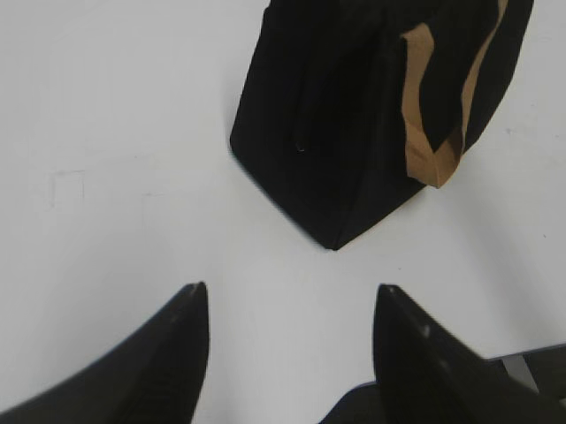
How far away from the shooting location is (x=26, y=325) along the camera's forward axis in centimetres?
32.9

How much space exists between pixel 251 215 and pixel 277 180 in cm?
4.2

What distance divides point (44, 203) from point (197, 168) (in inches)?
5.39

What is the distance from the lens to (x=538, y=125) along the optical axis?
506 millimetres

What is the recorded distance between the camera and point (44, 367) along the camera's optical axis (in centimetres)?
31.5

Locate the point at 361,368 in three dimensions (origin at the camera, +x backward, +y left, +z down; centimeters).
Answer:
(-33.6, -5.8, 13.0)

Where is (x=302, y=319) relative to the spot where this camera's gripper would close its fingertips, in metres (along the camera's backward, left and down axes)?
(-0.233, -0.011, 0.065)

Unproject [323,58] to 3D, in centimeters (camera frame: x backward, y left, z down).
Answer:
(-28.0, -2.4, -9.1)

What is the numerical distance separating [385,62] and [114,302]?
26.8cm

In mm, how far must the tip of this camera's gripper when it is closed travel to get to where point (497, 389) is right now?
58

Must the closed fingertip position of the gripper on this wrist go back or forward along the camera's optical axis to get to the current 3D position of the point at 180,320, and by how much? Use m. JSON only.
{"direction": "back", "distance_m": 0.027}

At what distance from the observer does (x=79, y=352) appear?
32.3 cm

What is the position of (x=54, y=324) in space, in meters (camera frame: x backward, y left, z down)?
(-0.332, 0.175, 0.095)

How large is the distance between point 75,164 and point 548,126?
514 mm

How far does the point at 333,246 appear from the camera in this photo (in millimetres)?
377

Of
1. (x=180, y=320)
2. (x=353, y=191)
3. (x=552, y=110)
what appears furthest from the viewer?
(x=552, y=110)

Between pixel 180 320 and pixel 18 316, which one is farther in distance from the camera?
pixel 18 316

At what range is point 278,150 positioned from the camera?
36.7 cm

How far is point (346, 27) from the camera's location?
259mm

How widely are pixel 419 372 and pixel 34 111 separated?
1.545 ft

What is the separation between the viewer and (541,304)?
1.244 feet

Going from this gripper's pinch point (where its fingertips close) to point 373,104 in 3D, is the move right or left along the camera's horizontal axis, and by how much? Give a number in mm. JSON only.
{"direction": "right", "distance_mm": 54}

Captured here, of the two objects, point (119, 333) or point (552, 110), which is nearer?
point (119, 333)

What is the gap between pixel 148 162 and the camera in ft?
1.386

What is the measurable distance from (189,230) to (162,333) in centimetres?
30.5

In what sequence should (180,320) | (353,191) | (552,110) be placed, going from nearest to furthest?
(180,320) → (353,191) → (552,110)

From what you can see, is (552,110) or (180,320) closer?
(180,320)
